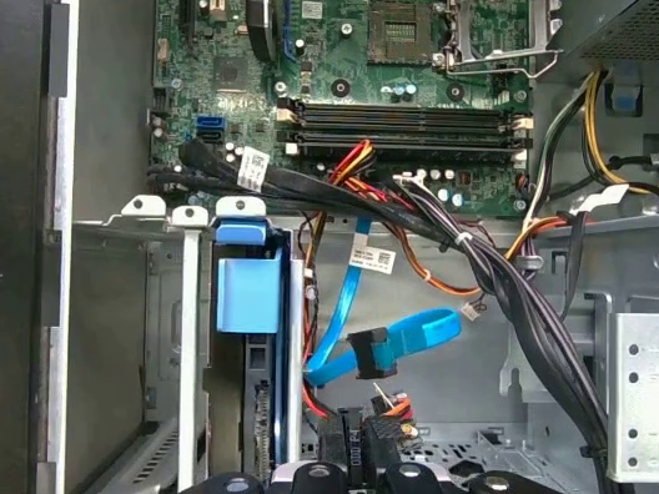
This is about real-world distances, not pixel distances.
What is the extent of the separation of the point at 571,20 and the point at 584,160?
0.271 ft

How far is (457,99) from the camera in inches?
12.70

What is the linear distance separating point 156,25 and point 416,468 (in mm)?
307

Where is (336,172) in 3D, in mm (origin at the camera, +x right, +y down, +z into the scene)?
(3, -38, 256)

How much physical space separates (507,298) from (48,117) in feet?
0.692

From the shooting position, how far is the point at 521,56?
1.000 feet

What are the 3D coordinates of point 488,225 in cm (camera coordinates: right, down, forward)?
(10.5, -1.4, 33.0)

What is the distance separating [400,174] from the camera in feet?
1.029

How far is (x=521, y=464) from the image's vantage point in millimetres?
290

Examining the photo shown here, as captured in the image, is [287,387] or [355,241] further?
[355,241]

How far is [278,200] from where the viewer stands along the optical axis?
0.822 ft

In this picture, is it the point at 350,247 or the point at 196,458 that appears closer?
the point at 196,458

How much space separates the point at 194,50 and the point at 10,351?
0.226 meters

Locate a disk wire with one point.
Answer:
(398,409)

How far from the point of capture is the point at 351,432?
0.156m

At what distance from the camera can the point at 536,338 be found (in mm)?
217

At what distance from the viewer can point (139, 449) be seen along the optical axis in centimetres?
26.0

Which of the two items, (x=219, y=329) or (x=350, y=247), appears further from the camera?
(x=350, y=247)

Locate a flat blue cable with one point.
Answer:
(408, 334)
